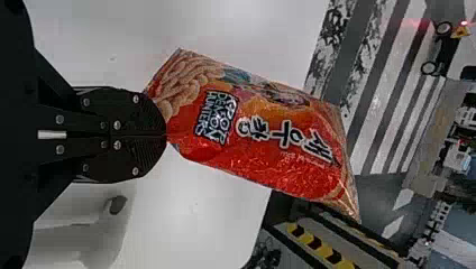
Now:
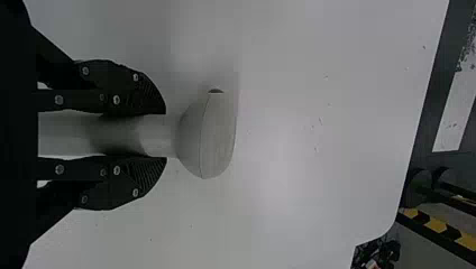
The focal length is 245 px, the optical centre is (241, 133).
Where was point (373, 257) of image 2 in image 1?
[259, 264]
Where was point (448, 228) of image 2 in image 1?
[314, 238]
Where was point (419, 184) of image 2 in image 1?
[299, 204]
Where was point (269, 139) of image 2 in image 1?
[156, 218]
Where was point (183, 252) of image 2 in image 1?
out of view
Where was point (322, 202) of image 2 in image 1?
[194, 253]
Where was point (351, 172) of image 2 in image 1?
[218, 230]
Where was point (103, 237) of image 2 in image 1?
out of view
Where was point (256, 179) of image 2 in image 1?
[143, 246]
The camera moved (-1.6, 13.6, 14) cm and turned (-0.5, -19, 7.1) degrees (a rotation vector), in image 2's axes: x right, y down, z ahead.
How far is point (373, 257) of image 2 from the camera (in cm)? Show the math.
In image 1: (259, 264)
Lens distortion: small
Without the rotation = (259, 264) rotated by (0.5, 19, -7.1) degrees = (364, 265)
Shift in x = 364 - 373 = -9 px, too small to triangulate
Depth ≈ 181.4 cm
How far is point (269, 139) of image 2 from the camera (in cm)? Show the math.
In image 1: (156, 218)
Lens distortion: small
Without the rotation = (156, 218) rotated by (0.5, 19, -7.1) degrees = (251, 216)
Shift in y = 216 - 139 = 77 px
Pixels from centre = 216 - 133 = 83 px
Depth = (focal length * move down - pixels from centre * move ahead) / shift = (245 * 13.6 - 83 * 14) / 77 = (3332 - 1162) / 77 = 2170 / 77 = 28.2 cm
